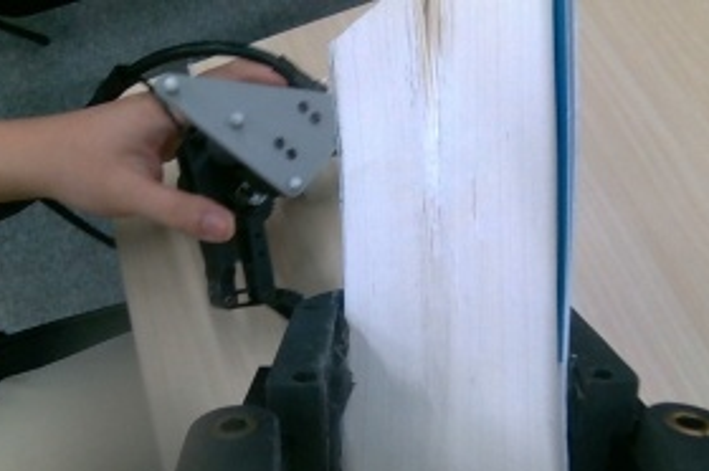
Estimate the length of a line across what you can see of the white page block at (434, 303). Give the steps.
Actual size ≈ 3.3 cm
Edge pixels: (345, 303), (555, 303)
Size in the image = 555 − 345 = 210 px
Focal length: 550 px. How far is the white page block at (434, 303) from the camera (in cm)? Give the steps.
Depth = focal length × actual size / size in the image = 550 × 3.3 / 210 = 8.6 cm
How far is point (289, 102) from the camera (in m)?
0.238
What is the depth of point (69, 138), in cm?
27.1
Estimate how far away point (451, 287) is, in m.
0.082
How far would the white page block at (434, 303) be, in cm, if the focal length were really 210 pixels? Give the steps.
Depth = focal length × actual size / size in the image = 210 × 3.3 / 210 = 3.3 cm
